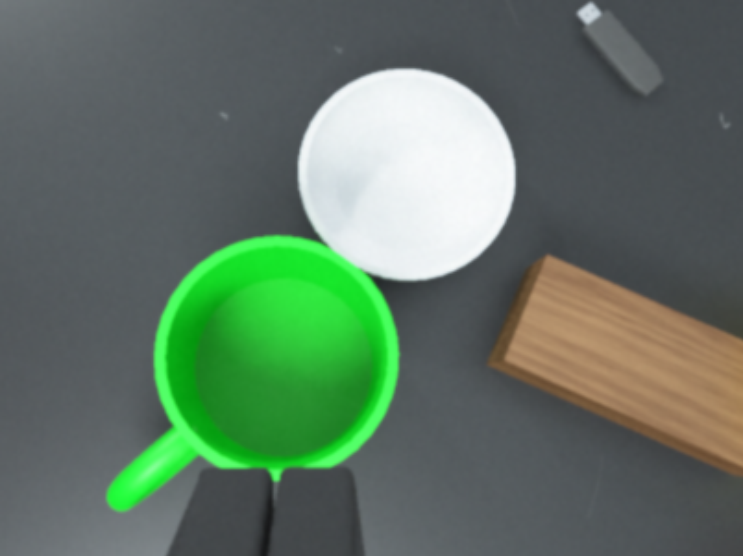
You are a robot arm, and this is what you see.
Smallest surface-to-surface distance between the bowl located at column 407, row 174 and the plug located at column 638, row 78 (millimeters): 67 millimetres
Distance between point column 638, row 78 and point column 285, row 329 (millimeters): 182 millimetres
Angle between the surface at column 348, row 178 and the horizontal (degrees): 0°
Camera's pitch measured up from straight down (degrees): 9°
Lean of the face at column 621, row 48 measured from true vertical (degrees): 89°
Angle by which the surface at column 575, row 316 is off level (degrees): 0°
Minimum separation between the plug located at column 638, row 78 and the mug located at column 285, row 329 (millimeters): 150 millimetres
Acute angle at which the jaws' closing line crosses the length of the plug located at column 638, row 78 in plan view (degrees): 52°
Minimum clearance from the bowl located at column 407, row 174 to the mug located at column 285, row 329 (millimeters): 8 millimetres
